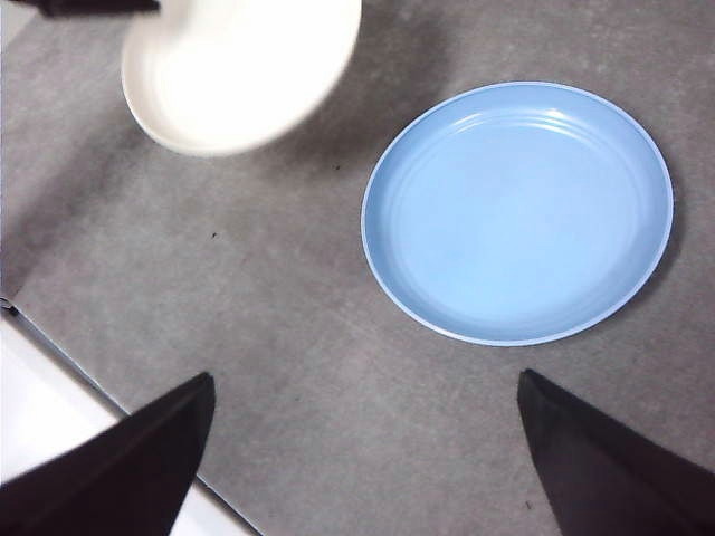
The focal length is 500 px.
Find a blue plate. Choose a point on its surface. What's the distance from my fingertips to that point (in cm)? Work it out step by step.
Where the fingertips would meet: pixel (370, 387), depth ≈ 12.3 cm
Blue plate: pixel (517, 207), depth ≈ 35.7 cm
Ahead = object depth - fingertip depth = 35.7 - 12.3 = 23.4 cm
Right of the fingertips ≈ 10.6 cm
Down from the fingertips ≈ -7.2 cm
Total distance = sqrt(ahead^2 + right^2 + down^2) = sqrt(23.4^2 + 10.6^2 + (-7.2)^2) = 26.7 cm
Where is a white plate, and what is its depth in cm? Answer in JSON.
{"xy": [221, 75], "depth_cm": 38.3}
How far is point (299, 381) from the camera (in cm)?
35.9
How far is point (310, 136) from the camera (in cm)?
44.5
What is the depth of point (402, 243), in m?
0.370
